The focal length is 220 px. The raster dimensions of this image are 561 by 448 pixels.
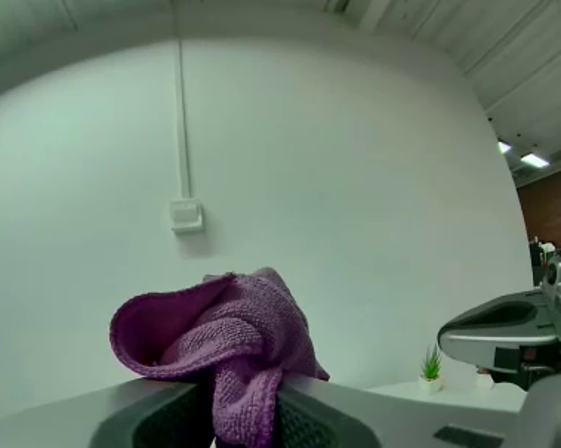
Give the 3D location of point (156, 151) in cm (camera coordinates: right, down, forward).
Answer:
(-38.6, -24.8, 63.7)

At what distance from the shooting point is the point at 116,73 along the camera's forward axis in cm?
68.7

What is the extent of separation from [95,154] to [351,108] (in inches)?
38.33

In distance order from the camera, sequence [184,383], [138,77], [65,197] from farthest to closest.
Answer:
[138,77]
[65,197]
[184,383]

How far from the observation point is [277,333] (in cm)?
9.0

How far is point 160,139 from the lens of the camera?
2.139ft

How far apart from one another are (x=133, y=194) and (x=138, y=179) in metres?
0.051

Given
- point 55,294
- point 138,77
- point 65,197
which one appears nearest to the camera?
point 55,294

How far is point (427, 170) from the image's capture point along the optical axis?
92.3cm

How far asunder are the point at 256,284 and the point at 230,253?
1.756 ft

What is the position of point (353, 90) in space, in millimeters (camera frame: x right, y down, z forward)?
(328, -574, 931)

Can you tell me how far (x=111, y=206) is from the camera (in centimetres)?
55.4

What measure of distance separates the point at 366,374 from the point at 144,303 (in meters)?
0.789

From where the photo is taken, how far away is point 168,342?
0.272 feet

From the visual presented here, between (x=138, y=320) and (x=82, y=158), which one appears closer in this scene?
(x=138, y=320)

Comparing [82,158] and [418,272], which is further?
[418,272]

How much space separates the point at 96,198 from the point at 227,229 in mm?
430

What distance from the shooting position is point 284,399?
2.55 inches

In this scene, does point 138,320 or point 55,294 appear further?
point 55,294

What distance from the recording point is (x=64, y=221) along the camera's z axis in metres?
0.497

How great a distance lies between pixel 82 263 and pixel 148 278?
224 millimetres

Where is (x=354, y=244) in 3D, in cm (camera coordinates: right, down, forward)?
(24.0, 6.3, 72.9)

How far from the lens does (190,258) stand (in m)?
0.581
